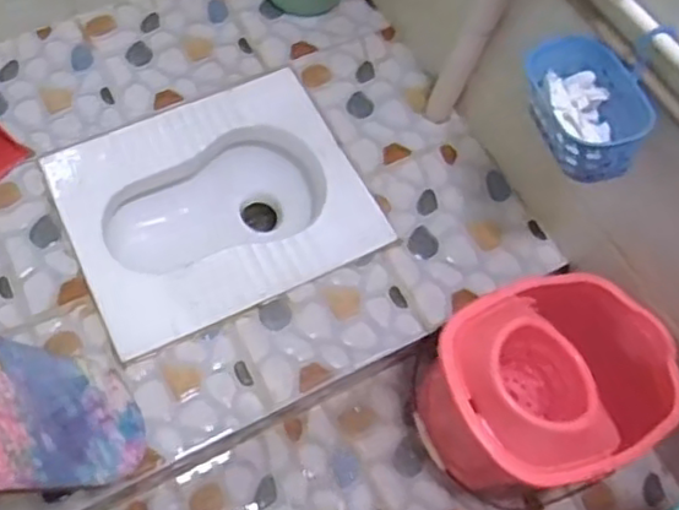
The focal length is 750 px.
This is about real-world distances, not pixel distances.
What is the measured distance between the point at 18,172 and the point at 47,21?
38.6cm

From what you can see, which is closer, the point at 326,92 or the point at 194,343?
the point at 194,343

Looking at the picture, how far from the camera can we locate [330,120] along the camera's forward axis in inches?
57.50

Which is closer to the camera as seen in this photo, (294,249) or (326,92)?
(294,249)

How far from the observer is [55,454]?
0.887 m

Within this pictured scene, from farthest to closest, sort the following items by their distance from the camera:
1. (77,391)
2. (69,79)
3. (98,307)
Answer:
(69,79), (98,307), (77,391)

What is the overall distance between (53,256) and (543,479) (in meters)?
0.833

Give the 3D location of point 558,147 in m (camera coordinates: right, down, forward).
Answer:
(0.294, -0.151, 1.087)

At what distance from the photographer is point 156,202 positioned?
148.1 cm

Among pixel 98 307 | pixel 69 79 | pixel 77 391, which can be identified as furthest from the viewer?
pixel 69 79

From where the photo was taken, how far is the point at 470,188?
1.472 m

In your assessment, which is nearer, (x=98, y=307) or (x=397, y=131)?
(x=98, y=307)

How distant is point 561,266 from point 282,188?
21.64 inches

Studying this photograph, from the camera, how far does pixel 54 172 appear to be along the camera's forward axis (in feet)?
4.259

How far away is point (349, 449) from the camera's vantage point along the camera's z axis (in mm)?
1399

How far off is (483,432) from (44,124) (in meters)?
0.921

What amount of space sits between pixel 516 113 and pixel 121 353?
79.7cm

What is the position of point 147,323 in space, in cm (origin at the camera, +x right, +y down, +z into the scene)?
(-32.3, 11.4, 124.6)

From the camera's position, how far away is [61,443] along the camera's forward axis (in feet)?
3.039

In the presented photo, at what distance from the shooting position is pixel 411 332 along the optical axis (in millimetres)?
1331

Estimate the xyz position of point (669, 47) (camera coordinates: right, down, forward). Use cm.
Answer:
(41.5, -26.9, 102.0)

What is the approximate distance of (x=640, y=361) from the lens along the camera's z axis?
126.7cm

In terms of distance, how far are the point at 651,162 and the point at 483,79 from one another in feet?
1.347
